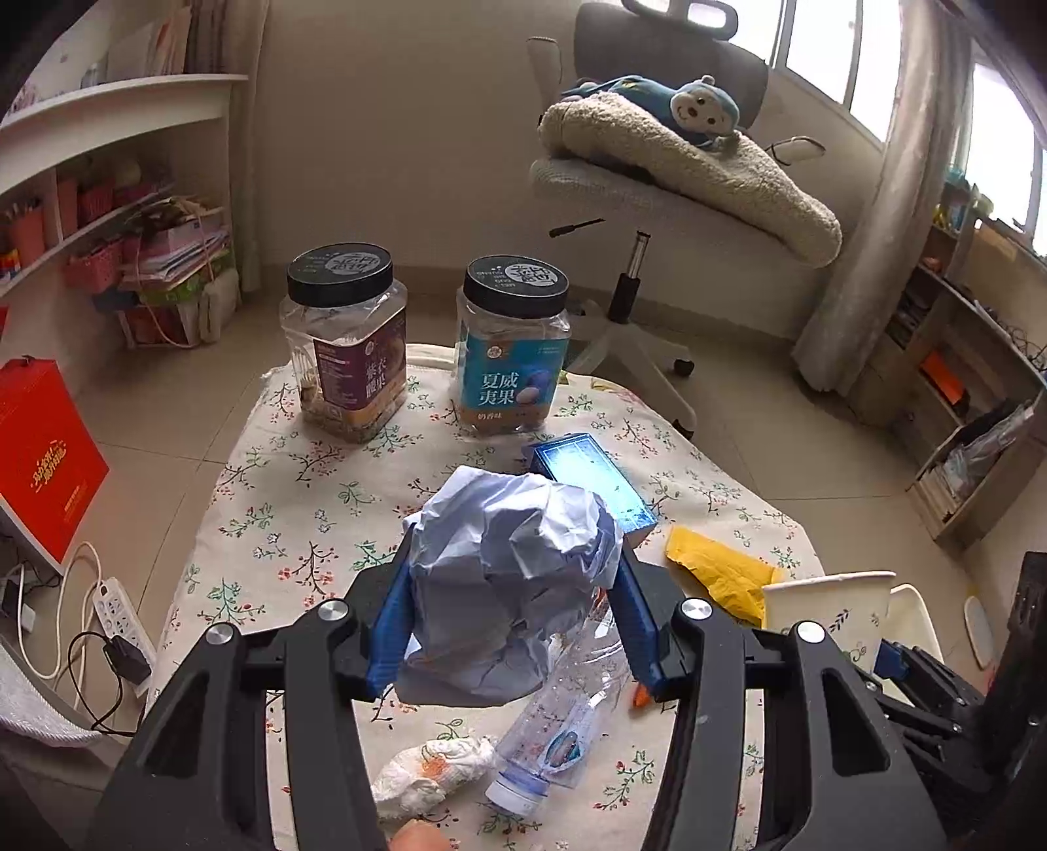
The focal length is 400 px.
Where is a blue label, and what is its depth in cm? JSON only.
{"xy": [507, 374], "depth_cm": 35.6}
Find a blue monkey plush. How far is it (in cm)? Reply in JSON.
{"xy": [695, 110], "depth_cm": 43.8}
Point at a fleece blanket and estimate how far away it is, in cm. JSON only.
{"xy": [736, 179], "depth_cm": 45.4}
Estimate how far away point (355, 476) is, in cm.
33.8
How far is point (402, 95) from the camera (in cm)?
76.4
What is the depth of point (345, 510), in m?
0.32
